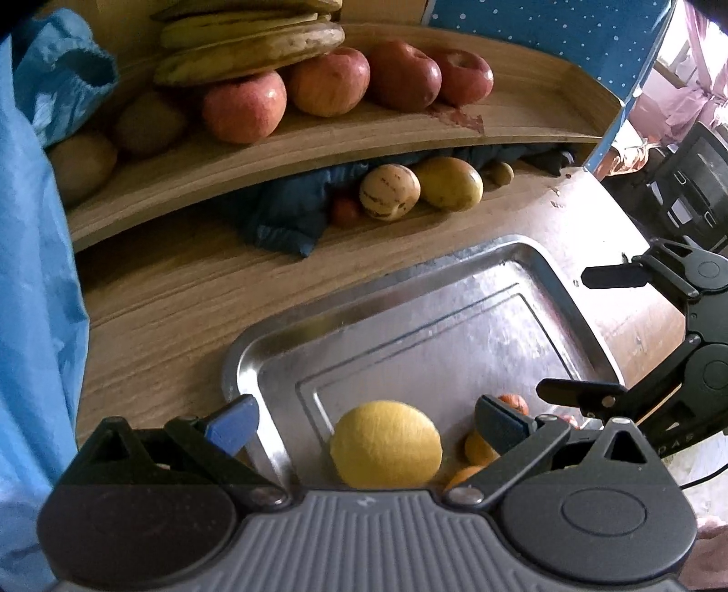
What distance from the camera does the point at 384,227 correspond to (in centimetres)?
29.1

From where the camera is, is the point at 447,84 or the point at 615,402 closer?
the point at 615,402

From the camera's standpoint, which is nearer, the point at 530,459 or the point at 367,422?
the point at 530,459

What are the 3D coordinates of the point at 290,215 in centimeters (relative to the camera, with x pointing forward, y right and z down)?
(24.9, -5.9, -7.7)

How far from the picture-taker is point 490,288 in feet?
0.916

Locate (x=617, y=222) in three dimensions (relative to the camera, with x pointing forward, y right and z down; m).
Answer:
(0.376, 0.364, -0.133)

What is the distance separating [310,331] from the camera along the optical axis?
228mm

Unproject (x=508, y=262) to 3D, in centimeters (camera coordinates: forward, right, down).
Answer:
(29.6, 13.4, -5.0)

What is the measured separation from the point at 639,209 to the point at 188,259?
6.760 ft

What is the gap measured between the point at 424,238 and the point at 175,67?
246 mm

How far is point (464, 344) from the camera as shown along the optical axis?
0.252 meters

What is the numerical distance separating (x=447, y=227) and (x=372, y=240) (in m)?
0.077

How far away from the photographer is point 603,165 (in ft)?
3.786

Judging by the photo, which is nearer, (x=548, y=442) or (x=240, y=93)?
(x=548, y=442)

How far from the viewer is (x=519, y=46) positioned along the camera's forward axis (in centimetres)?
29.5

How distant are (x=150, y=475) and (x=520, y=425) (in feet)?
0.341

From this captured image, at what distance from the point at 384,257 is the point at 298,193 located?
8.7 centimetres

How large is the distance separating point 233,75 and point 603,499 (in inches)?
10.03

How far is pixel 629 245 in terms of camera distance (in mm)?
360

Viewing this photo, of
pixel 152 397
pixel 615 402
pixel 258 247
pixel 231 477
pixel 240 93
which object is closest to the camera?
pixel 231 477

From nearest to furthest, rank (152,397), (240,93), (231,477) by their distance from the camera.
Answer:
(231,477), (240,93), (152,397)

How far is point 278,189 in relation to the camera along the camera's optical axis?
0.233m

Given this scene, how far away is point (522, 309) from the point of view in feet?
0.907
